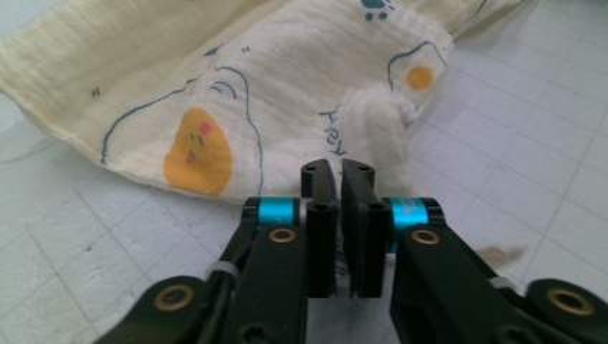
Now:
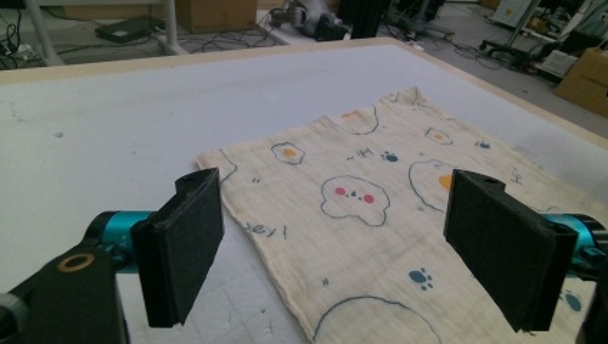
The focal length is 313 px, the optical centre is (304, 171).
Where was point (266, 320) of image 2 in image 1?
[92, 259]
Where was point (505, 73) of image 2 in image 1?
out of view
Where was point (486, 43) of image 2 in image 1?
out of view
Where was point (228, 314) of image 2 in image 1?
[36, 267]
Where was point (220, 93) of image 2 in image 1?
out of view
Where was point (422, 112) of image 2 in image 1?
out of view
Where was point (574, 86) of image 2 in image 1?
out of view
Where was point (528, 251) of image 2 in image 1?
on the gripper
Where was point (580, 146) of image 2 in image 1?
out of view
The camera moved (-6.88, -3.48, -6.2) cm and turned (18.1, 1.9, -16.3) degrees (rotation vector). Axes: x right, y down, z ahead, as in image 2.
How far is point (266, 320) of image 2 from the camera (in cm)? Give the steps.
Same point in image 1: (92, 259)
Lens distortion: small
With the camera's turn undone = (92, 259) rotated by (-18.1, -1.9, 16.3) degrees = (16, 303)
Parallax in x = 16 − 266 = -250 px
Pixels from centre = 16 − 304 = -288 px
Depth = (focal length × move right − pixels from centre × move ahead) ÷ parallax = (313 × (-6.88) − (-288) × (-6.2)) ÷ (-250) = (-2153.44 − 1785.6) ÷ (-250) = -3939.04 ÷ (-250) = 15.8 cm
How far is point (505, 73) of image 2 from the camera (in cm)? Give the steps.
Same point in image 1: out of view, so can't triangulate
Depth by eye ≈ 270.4 cm
